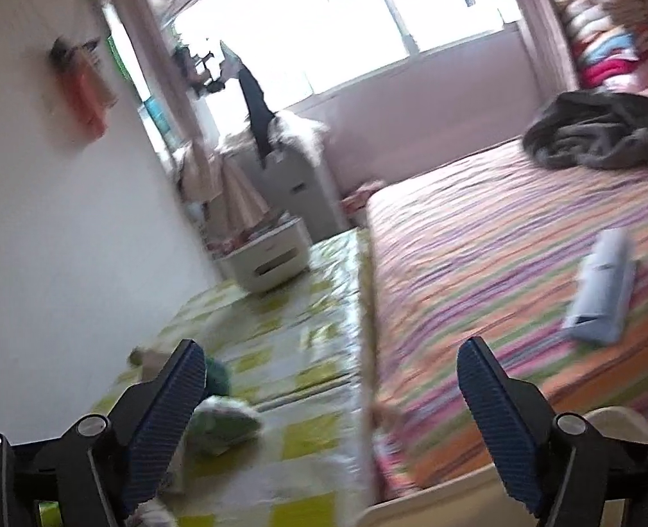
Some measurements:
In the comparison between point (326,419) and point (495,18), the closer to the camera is point (326,419).
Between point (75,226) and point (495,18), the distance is 2903 mm.
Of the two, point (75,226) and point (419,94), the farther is point (419,94).
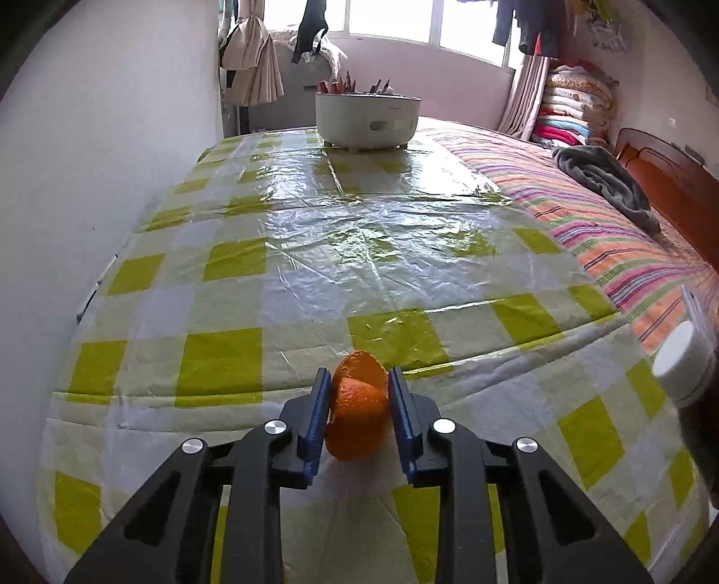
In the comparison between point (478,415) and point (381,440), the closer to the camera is point (381,440).
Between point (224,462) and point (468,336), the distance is 162 mm.
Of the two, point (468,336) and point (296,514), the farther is point (468,336).
